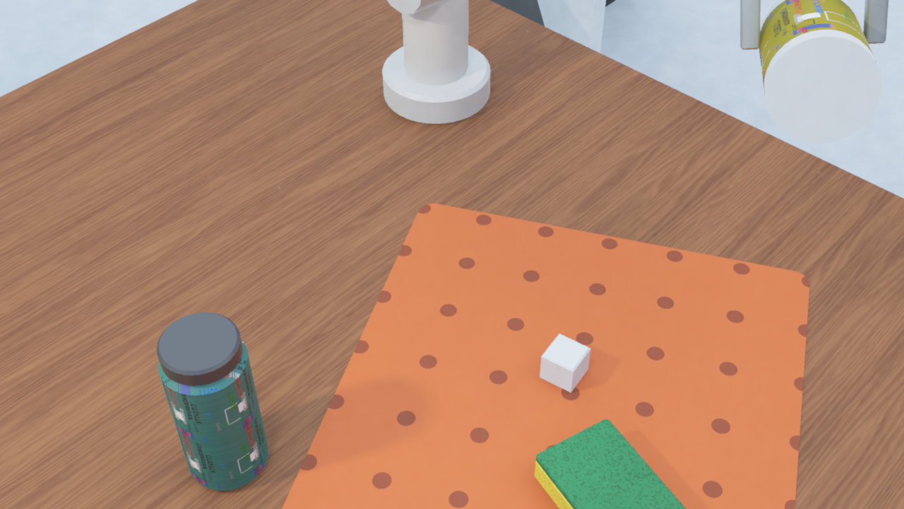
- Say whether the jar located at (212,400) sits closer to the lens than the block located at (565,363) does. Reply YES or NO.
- YES
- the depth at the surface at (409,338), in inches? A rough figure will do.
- Depth: 35 inches.
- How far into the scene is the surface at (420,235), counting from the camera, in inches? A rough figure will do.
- Depth: 39 inches.
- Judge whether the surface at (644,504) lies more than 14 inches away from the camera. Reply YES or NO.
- YES
